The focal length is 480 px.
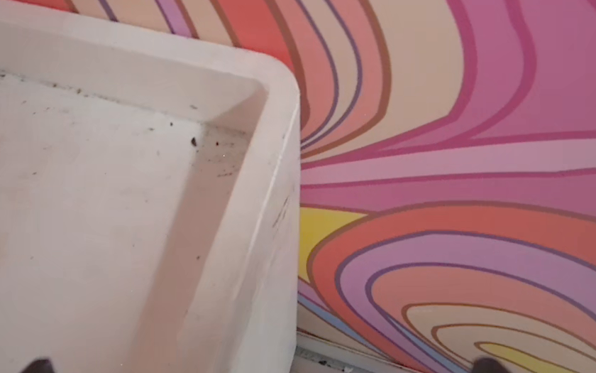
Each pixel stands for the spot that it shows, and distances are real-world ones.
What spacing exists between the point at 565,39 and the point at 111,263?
0.20m

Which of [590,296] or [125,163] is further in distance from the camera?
[590,296]

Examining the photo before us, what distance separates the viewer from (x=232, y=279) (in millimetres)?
182

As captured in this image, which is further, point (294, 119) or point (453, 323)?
point (453, 323)

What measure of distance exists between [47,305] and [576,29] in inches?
8.88

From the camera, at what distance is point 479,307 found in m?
0.33

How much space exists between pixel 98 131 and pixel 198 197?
68mm

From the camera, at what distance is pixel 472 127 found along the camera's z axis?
0.21 m

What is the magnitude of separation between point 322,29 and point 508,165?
104 millimetres

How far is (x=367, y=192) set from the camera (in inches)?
10.69

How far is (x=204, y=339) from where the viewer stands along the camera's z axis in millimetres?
174

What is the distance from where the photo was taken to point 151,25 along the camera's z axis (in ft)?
0.74

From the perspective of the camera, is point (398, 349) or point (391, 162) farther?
point (398, 349)

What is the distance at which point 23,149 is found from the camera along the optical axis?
236 millimetres

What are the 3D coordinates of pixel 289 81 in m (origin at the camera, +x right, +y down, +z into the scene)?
(-0.004, -0.044, 0.208)

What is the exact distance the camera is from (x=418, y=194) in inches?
10.21

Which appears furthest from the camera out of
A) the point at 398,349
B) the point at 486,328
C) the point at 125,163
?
the point at 398,349

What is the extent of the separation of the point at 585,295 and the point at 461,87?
0.16 meters

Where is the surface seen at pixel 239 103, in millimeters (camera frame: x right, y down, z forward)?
(-29, -38, 222)

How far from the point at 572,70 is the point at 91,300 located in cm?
20.6

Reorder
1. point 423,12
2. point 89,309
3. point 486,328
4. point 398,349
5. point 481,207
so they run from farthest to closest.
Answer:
1. point 398,349
2. point 486,328
3. point 481,207
4. point 89,309
5. point 423,12

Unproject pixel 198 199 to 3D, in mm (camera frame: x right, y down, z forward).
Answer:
(-47, 4, 221)

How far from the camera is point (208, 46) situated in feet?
0.70
